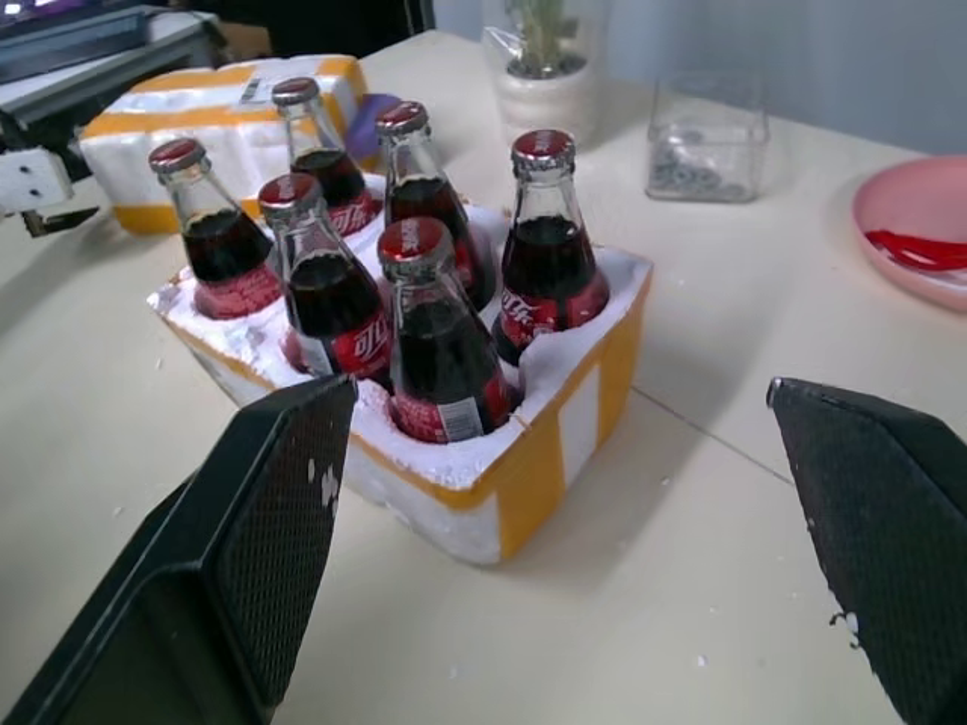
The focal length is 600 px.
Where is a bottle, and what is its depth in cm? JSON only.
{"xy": [227, 245], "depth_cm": 33.0}
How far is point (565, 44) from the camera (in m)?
0.590
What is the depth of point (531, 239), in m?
0.280
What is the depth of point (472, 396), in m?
0.255
